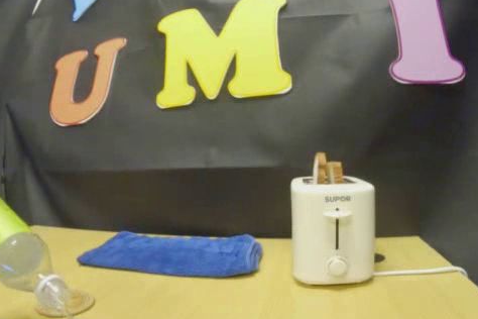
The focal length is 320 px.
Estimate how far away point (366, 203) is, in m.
0.443
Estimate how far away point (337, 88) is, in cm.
61.9
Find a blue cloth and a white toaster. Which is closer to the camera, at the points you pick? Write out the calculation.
Blue cloth: pixel (168, 255), depth ≈ 57.1 cm
White toaster: pixel (335, 208), depth ≈ 44.2 cm
Depths: 44.2 < 57.1
Closer to the camera: white toaster
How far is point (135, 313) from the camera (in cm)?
36.8
